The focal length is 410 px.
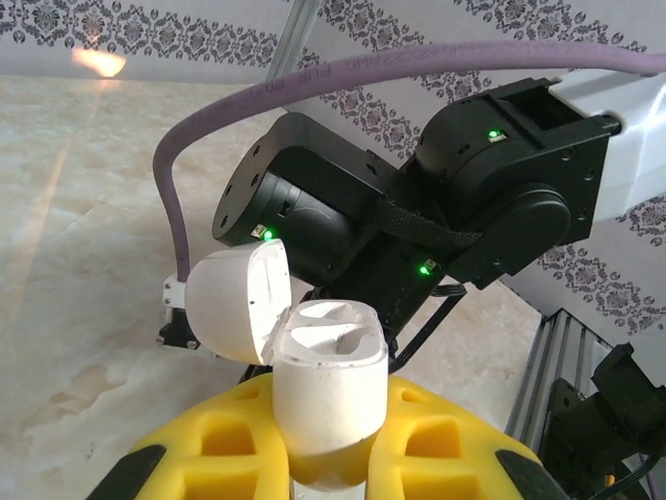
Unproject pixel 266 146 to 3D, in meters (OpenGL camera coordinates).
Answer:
(-0.027, 0.049, -0.186)

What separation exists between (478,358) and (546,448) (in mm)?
116

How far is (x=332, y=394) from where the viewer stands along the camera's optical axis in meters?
0.07

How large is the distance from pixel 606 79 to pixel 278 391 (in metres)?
0.21

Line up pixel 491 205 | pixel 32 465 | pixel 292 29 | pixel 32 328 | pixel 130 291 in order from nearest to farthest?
pixel 491 205
pixel 32 465
pixel 32 328
pixel 130 291
pixel 292 29

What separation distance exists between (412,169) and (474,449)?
0.19 metres

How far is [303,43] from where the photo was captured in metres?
0.84

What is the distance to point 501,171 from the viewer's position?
16.4 cm

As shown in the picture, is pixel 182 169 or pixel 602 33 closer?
pixel 182 169

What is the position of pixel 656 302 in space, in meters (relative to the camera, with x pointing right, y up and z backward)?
(0.518, -0.077, -0.636)

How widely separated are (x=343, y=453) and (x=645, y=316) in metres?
0.78

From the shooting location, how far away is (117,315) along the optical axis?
332 mm

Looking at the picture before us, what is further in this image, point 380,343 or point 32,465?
point 32,465

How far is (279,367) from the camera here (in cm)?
7.0

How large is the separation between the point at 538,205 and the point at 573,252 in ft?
2.02

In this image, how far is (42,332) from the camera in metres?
0.29

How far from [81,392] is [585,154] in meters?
0.32

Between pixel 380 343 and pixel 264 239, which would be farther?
pixel 264 239

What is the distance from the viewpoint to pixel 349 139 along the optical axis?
853 mm

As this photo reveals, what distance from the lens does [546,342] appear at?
62.3 centimetres

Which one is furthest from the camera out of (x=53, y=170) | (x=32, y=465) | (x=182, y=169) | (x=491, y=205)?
(x=182, y=169)

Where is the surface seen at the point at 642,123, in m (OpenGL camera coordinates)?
(0.128, 0.053, -0.164)

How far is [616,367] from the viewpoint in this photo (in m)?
0.40
